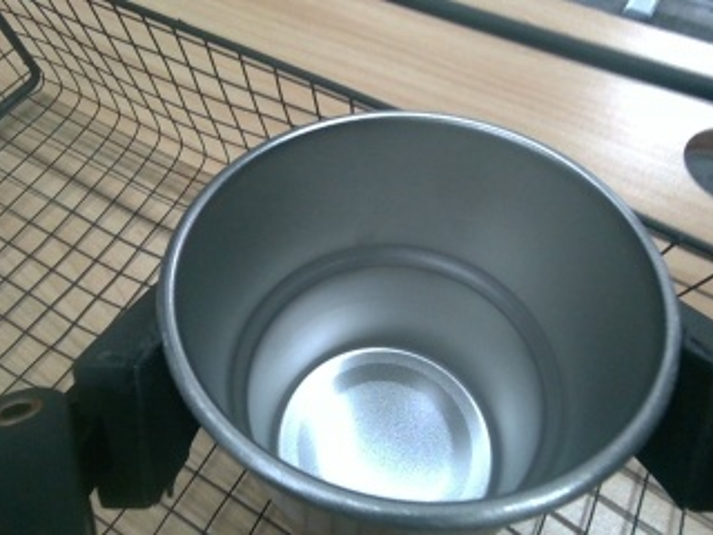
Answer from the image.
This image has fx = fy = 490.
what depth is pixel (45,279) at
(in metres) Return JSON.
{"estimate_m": 0.197}
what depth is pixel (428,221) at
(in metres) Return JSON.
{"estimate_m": 0.109}
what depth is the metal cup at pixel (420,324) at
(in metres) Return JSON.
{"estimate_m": 0.128}
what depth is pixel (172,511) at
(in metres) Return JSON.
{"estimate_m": 0.154}
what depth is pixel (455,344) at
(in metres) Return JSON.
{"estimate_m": 0.126}
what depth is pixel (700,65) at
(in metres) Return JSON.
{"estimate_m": 0.256}
